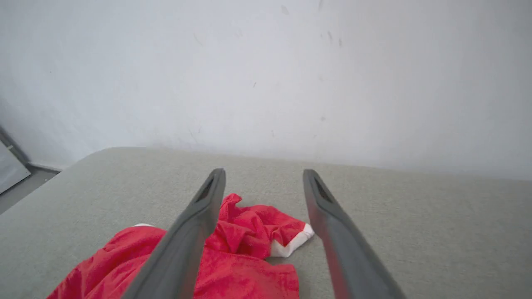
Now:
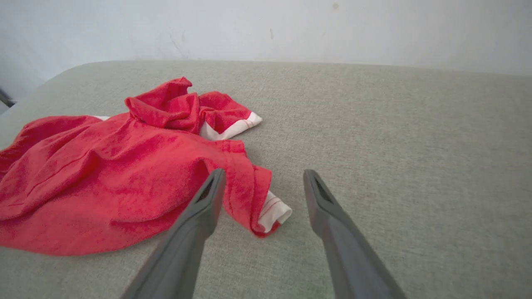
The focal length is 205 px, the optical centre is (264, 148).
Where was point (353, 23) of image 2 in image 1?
[339, 130]
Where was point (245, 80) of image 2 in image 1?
[251, 183]
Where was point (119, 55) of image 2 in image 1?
[141, 138]
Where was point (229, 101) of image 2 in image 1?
[238, 209]
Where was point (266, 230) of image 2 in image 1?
out of view
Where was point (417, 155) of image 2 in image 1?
[390, 270]
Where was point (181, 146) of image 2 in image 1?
[202, 266]
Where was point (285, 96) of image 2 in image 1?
[284, 202]
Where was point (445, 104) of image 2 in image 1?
[415, 216]
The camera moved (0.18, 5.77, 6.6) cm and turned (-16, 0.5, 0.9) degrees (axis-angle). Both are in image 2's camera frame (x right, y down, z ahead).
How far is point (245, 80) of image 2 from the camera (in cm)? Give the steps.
Same point in image 1: (251, 183)
Lens distortion: small
With the camera's turn undone = (251, 183) rotated by (16, -0.5, -0.9) degrees = (249, 126)
Shift in y = 126 - 80 = 46 px
Pixels from centre = 126 - 148 = -22 px
Depth = (focal length × move down - pixels from centre × move ahead) / shift = (205 × 5.77 - (-22) × 6.6) / 46 = (1182.85 - (-145.2)) / 46 = 1328.05 / 46 = 28.9 cm
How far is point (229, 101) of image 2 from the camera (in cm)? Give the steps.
Same point in image 1: (238, 209)
Lens distortion: small
With the camera's turn undone = (238, 209) rotated by (16, -0.5, -0.9) degrees = (238, 150)
Shift in y = 150 - 101 = 49 px
Pixels from centre = 150 - 148 = 2 px
Depth = (focal length × move down - pixels from centre × move ahead) / shift = (205 × 5.77 - 2 × 6.6) / 49 = (1182.85 - 13.2) / 49 = 1169.65 / 49 = 23.9 cm
